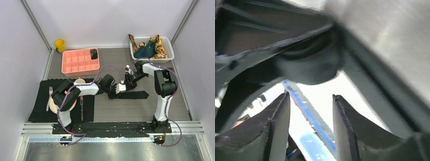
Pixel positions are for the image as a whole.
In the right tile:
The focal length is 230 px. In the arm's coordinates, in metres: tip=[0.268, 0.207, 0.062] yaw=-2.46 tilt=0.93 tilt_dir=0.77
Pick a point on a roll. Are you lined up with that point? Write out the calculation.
Roll: at (309, 65)
Spot straight below the gripper: (368, 61)
Error right in the image: about -0.024 m
Error up in the image: about -0.002 m
Image right, in the arm's axes = (cos(yaw), sin(yaw)) = (cos(-2.46), sin(-2.46)) = (-0.777, -0.630)
Image up, in the arm's axes = (-sin(yaw), cos(yaw)) = (0.630, -0.777)
Move = error right * image right + error up * image up = -0.024 * (-0.777, -0.630) + (-0.002) * (0.630, -0.777) = (0.017, 0.017) m
Goal = tip + move = (0.268, 0.207) + (0.017, 0.017) = (0.285, 0.224) m
Length of the move = sqrt(0.017^2 + 0.017^2) = 0.024 m
Lined up (within 0.02 m)? 0.024 >= 0.02, so no
